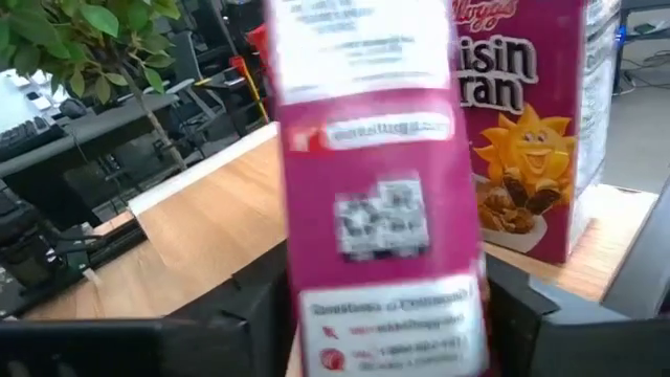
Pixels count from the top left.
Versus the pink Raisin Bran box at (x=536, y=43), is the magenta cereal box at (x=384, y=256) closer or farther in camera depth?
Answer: Closer
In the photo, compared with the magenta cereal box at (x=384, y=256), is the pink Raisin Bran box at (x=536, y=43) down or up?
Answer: Up
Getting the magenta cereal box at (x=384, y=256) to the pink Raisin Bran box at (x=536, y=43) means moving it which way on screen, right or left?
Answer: Right
